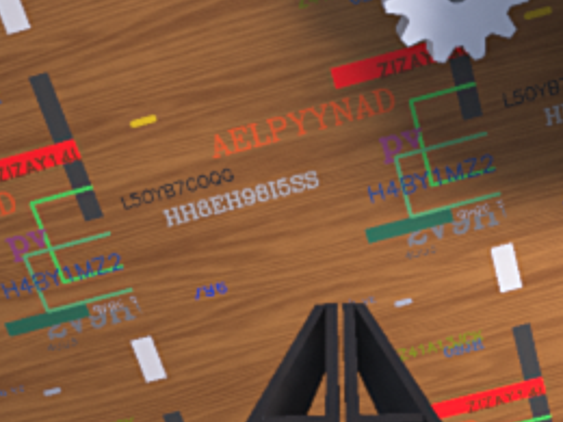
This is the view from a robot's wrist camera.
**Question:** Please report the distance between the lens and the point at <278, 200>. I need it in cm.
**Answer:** Maybe 35.0 cm.

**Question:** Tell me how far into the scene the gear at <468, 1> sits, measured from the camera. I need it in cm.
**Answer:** It's 29.4 cm away.

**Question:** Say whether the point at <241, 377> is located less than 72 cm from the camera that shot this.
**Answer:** Yep.

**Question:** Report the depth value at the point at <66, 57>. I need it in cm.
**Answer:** Close to 33.1 cm.

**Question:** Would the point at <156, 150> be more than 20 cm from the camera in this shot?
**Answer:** Yep.

